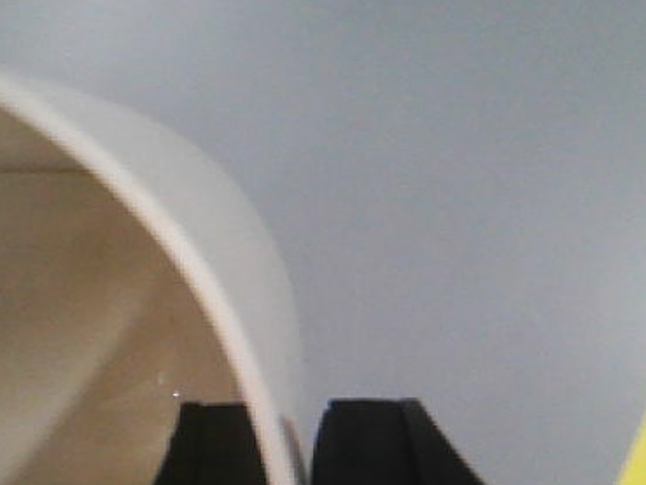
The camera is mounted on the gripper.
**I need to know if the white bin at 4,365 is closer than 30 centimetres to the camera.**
yes

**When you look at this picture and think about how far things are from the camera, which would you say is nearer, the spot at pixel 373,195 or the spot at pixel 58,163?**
the spot at pixel 58,163

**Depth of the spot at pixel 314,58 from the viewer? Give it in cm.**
roughly 116.9 centimetres

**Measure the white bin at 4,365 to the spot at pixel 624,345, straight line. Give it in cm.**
roughly 105.1 centimetres

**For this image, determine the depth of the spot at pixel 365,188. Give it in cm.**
roughly 111.3 centimetres

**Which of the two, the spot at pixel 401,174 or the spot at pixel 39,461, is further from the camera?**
the spot at pixel 401,174

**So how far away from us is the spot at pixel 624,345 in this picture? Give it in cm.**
roughly 113.2 centimetres

